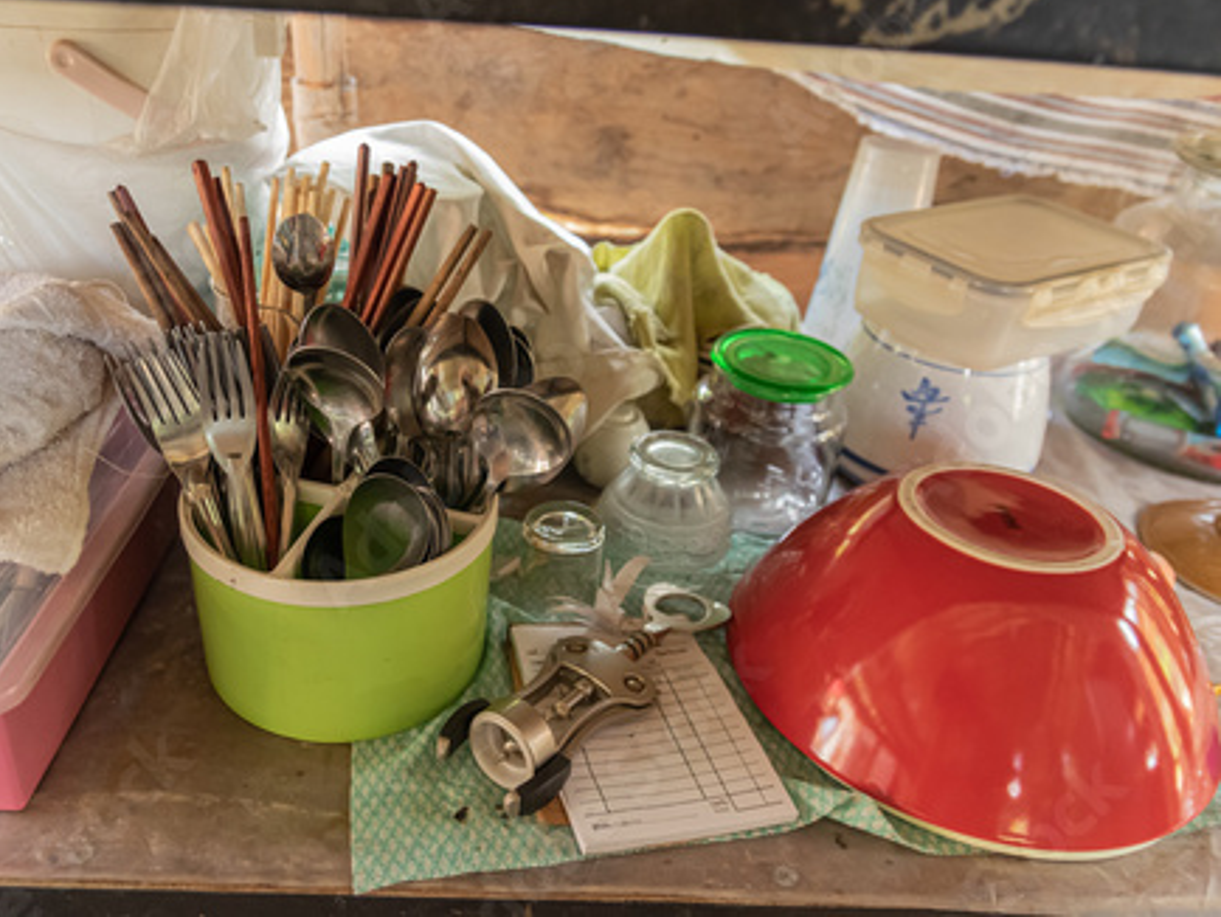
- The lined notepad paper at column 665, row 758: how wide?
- About 0.104 metres.
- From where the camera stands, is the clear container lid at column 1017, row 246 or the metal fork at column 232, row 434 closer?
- It looks like the metal fork is nearer.
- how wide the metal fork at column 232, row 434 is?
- Close to 0.024 metres.
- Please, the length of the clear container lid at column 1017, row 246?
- I make the clear container lid at column 1017, row 246 about 0.188 metres.
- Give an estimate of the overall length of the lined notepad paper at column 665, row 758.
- around 0.154 metres
